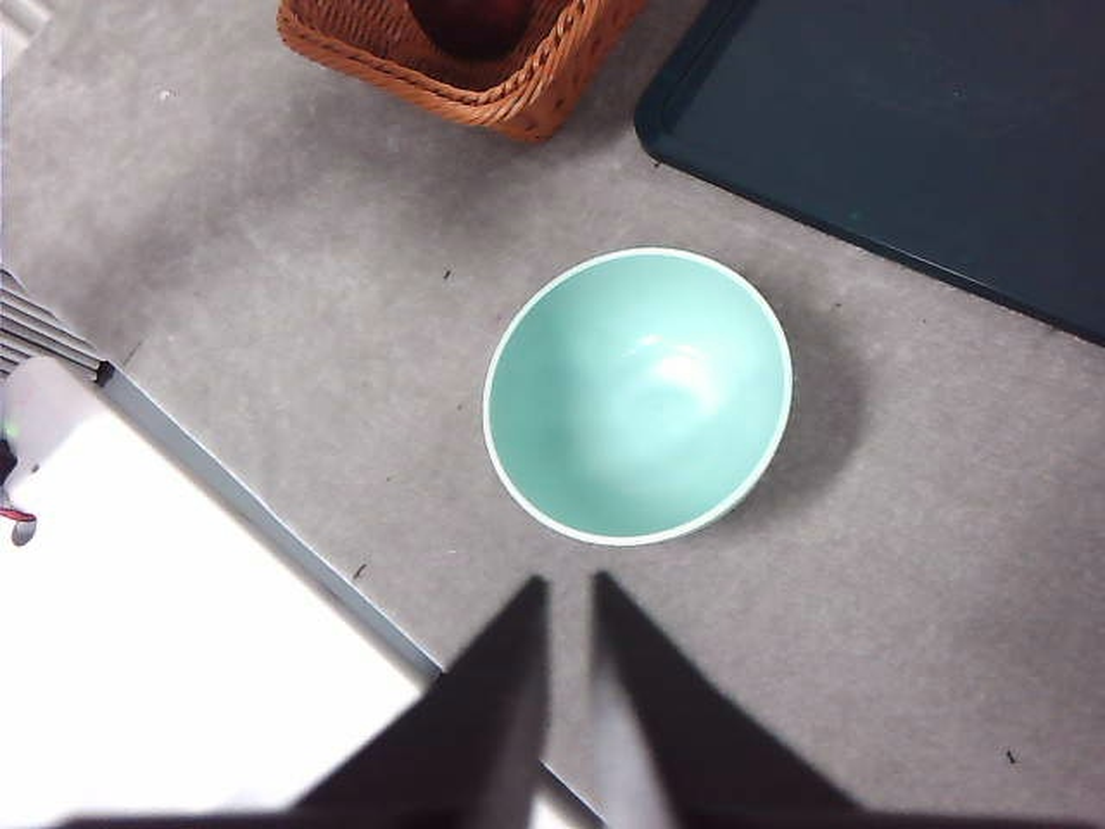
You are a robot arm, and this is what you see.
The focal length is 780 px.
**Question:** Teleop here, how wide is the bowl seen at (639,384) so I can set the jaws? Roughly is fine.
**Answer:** I'd estimate 12 cm.

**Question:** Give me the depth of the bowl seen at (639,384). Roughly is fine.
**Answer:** Maybe 35 cm.

